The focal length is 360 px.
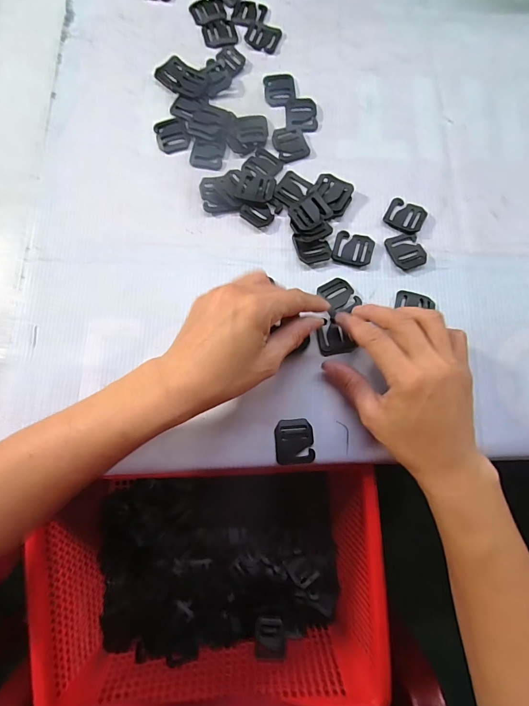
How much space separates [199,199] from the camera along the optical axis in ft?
1.11

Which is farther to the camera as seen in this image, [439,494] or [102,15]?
[102,15]

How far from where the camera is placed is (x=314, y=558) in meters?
0.39

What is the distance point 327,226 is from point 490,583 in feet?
0.96

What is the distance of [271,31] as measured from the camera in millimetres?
378

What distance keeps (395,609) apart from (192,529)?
28.3 centimetres

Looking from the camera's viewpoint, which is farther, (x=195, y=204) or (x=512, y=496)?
(x=512, y=496)

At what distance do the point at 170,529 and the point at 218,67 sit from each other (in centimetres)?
48.7

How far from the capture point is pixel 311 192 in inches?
13.12

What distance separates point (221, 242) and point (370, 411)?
19.8 cm

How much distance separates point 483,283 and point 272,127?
24.8 cm

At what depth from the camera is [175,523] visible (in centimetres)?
38.7

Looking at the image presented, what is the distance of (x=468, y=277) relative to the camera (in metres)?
0.32

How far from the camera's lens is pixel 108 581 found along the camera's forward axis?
0.38m

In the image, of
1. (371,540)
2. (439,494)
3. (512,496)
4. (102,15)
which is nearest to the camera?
(439,494)

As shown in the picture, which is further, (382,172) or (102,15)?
(102,15)

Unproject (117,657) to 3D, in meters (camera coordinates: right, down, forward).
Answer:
(-0.151, 0.311, 0.367)

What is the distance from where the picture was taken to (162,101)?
0.36 m

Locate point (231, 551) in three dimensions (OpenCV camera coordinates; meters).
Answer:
(-0.036, 0.211, 0.382)

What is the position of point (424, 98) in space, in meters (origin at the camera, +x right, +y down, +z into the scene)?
(0.162, -0.259, 0.365)

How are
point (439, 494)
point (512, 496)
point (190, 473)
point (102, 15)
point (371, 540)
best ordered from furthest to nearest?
point (512, 496) → point (102, 15) → point (371, 540) → point (190, 473) → point (439, 494)

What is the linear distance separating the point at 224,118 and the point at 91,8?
0.693 feet

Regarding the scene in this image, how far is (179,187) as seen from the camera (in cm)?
34.1
